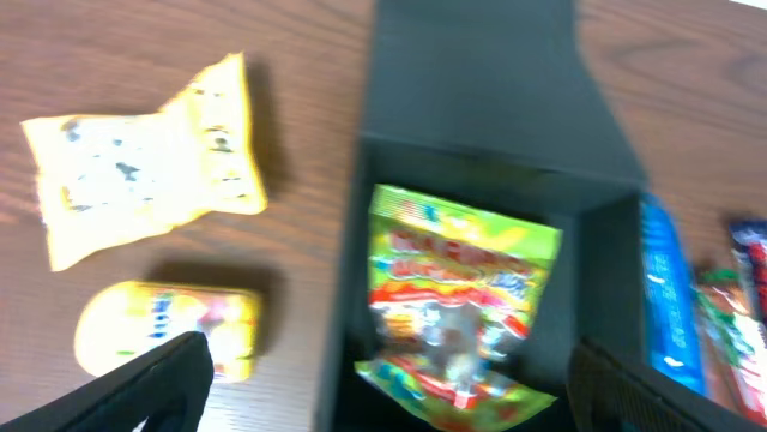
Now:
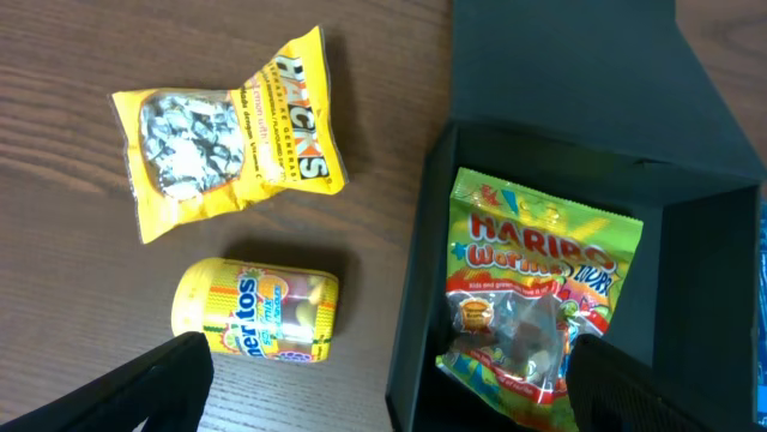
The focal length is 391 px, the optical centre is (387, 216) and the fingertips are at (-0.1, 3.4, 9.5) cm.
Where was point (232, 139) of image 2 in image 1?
[153, 163]
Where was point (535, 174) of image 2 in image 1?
[451, 188]
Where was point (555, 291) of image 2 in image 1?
[474, 298]
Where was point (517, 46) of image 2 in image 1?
[428, 68]
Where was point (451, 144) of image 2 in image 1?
[363, 161]
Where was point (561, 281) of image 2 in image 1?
[479, 288]
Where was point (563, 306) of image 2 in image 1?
[482, 312]
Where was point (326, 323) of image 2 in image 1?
[247, 340]
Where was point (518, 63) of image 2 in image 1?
[428, 83]
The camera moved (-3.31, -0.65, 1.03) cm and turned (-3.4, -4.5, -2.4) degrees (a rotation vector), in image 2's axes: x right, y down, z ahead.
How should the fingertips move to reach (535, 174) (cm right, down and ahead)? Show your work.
Match in image 1: (451, 188)
Lens distortion: small
Without the rotation = (451, 188) rotated by (3.4, 4.5, 2.4) degrees = (485, 167)
Disparity in x = 485 - 535 = -50 px
Pixels from centre = 485 - 387 = 98 px
Depth = (focal length * move right - pixels from centre * move ahead) / disparity = (391 * (-3.31) - 98 * 1.03) / (-50) = (-1294.21 - 100.94) / (-50) = -1395.15 / (-50) = 27.9 cm
Right of the camera = (x - centre x) * depth / focal length = (535 - 387) * 27.9 / 391 = 10.6 cm
Down from the camera = (y - centre y) * depth / focal length = (174 - 216) * 27.9 / 391 = -3.0 cm
Offset = (right, down, depth) - fingertips = (10.6, -3.0, 27.9) - (-0.1, 3.4, 9.5) = (10.7, -6.4, 18.4) cm
Between the fingers? no
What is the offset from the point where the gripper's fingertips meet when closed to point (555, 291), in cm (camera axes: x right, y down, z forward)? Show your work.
Match in image 1: (474, 298)
Lens distortion: small
Without the rotation = (474, 298) rotated by (3.4, 4.5, 2.4) degrees = (503, 280)
Disparity in x = 503 - 555 = -52 px
Pixels from centre = 503 - 387 = 116 px
Depth = (focal length * move right - pixels from centre * move ahead) / disparity = (391 * (-3.31) - 116 * 1.03) / (-52) = (-1294.21 - 119.48) / (-52) = -1413.69 / (-52) = 27.2 cm
Right of the camera ≈ 11.8 cm
Down from the camera ≈ 5.2 cm
Offset = (right, down, depth) - fingertips = (11.8, 5.2, 27.2) - (-0.1, 3.4, 9.5) = (11.9, 1.8, 17.7) cm
Between the fingers? no
